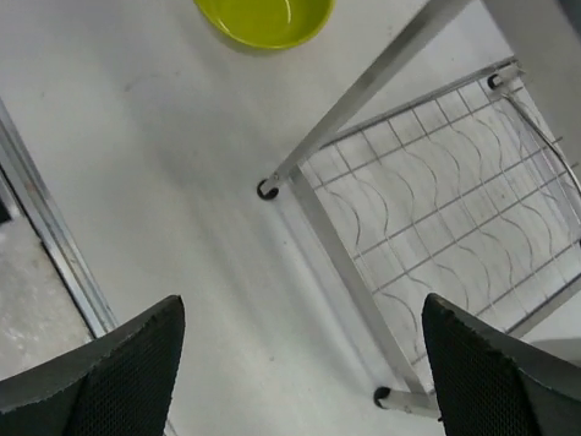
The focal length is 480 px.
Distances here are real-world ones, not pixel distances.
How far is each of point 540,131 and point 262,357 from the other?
17.54 inches

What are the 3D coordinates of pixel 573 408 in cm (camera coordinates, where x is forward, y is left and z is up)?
(6.2, -3.8, -2.6)

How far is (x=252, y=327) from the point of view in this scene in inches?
19.31

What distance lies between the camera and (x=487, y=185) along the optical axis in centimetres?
56.6

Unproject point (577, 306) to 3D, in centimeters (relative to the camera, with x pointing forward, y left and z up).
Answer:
(62.2, -38.5, -11.9)

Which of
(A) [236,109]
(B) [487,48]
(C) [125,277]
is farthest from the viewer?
(B) [487,48]

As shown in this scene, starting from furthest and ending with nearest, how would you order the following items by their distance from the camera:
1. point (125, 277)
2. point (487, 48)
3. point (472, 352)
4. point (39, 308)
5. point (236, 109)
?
point (487, 48)
point (236, 109)
point (125, 277)
point (39, 308)
point (472, 352)

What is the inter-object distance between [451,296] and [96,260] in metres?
0.368

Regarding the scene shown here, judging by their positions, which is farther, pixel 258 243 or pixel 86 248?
pixel 258 243

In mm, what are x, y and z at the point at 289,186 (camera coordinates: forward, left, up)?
(541, 1, 34)

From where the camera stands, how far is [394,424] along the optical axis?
1.670ft

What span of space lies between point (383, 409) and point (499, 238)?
0.238 m

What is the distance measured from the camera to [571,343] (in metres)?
0.257

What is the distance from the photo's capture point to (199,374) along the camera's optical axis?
18.30 inches

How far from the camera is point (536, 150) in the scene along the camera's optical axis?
23.85 inches

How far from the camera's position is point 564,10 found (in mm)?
195

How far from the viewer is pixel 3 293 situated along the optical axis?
16.81 inches

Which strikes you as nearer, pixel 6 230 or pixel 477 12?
pixel 6 230

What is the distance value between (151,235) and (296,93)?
0.237 meters

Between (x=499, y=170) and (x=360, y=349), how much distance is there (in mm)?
275

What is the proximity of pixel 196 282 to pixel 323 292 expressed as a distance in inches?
5.38

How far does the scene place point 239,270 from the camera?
501mm

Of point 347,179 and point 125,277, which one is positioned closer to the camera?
point 125,277
